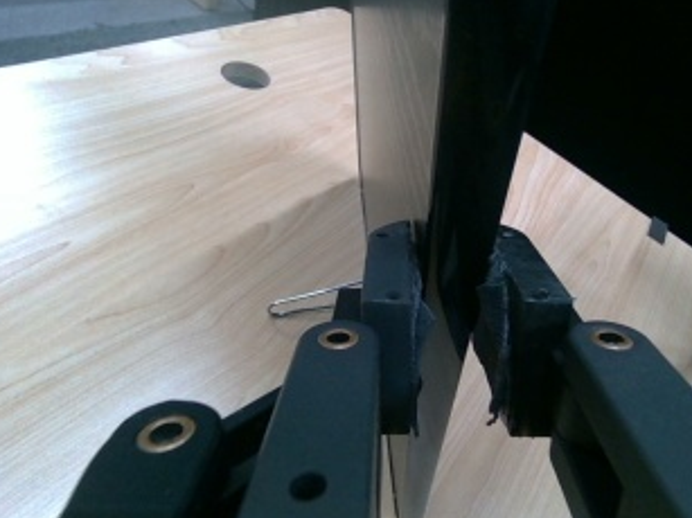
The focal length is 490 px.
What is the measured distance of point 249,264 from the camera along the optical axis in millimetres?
355

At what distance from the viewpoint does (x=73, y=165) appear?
37.3cm

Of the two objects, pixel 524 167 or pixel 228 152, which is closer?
pixel 228 152

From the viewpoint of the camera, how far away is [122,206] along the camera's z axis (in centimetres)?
36.0

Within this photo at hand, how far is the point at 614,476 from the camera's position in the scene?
6.5 cm

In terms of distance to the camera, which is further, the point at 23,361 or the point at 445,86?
the point at 23,361

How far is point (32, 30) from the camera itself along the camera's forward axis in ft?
5.050

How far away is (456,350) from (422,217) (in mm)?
27

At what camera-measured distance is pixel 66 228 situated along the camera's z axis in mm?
337

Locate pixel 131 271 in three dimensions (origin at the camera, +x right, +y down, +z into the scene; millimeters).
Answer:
(-136, 8, 328)

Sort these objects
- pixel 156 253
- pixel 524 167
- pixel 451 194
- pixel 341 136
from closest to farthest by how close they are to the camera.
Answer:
1. pixel 451 194
2. pixel 156 253
3. pixel 341 136
4. pixel 524 167

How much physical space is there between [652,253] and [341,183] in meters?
0.350

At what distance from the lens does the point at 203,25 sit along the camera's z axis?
1.817m

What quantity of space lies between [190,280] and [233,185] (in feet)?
0.330

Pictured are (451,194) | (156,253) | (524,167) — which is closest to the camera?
(451,194)

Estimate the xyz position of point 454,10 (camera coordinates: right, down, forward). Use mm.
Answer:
(14, -33, 63)

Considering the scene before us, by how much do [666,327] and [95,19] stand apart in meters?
1.866

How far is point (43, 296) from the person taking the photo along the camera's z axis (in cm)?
30.3

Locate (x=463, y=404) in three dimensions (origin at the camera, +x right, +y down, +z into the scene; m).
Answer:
(0.080, 0.098, 0.325)

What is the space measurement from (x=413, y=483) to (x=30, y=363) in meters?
0.226

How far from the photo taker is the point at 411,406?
0.080 metres

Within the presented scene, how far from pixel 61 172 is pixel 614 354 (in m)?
0.390

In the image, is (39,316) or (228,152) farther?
(228,152)
